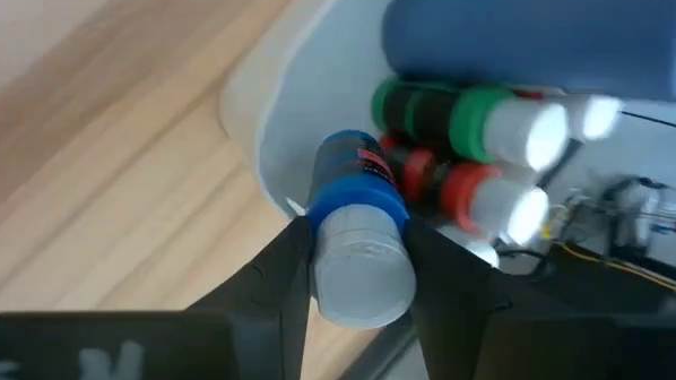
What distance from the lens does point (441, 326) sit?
77 millimetres

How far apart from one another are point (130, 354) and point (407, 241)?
0.070 m

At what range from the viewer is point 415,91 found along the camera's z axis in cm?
18.7

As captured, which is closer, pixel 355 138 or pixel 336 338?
pixel 355 138

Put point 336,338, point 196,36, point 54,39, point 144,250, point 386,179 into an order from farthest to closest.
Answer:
point 336,338, point 144,250, point 196,36, point 54,39, point 386,179

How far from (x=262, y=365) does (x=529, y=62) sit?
0.485 feet

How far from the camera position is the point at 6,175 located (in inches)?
5.65

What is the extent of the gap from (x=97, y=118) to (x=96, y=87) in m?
0.013

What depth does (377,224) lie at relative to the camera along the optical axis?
91mm

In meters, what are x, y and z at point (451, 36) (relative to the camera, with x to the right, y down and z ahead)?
(0.052, -0.070, 0.167)

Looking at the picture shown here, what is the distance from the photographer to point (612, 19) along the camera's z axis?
0.395 feet

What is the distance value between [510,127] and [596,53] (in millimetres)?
35

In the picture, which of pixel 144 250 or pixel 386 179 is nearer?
pixel 386 179

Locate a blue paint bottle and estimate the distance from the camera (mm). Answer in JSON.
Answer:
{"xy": [355, 190], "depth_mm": 100}

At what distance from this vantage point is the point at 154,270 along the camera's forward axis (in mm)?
188

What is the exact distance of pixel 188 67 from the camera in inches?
6.41

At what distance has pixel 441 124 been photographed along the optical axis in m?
0.169

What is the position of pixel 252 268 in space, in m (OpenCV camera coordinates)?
(-0.017, 0.015, 0.071)
